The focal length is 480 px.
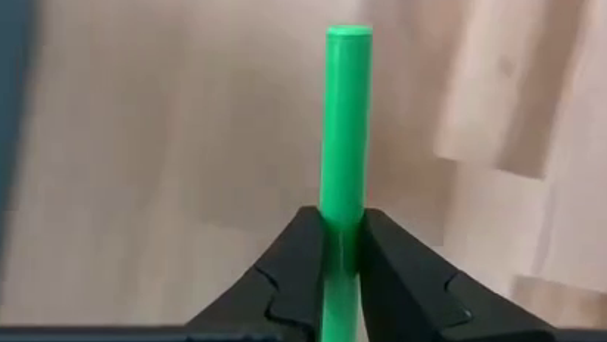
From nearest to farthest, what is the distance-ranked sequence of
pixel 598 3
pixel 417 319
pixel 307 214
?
1. pixel 417 319
2. pixel 307 214
3. pixel 598 3

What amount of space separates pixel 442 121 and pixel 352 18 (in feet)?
0.177

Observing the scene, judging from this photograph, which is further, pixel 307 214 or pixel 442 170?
pixel 442 170

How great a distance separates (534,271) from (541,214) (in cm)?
2.4

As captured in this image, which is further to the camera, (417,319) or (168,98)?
(168,98)

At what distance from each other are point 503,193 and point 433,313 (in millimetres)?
141

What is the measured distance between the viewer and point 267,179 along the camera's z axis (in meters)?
0.196

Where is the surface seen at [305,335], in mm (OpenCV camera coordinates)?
(0, 21, 62)

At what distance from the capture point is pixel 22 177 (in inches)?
7.93

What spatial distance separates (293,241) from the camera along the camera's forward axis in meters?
0.086

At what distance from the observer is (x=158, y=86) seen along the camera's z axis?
0.633 ft

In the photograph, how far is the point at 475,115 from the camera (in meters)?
0.188

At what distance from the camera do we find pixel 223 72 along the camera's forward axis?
19.1 cm

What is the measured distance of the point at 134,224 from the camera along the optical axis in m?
0.202

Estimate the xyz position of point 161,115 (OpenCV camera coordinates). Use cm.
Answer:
(-5.8, -2.3, 19.5)

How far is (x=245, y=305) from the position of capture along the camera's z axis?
6.4 cm

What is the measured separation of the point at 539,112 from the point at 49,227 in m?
0.208

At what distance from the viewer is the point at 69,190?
0.660ft

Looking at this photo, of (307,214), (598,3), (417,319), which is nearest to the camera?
(417,319)

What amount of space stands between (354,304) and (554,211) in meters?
0.124

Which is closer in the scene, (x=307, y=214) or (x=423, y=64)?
(x=307, y=214)

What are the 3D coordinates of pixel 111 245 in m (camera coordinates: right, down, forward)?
(-0.082, 0.031, 0.204)
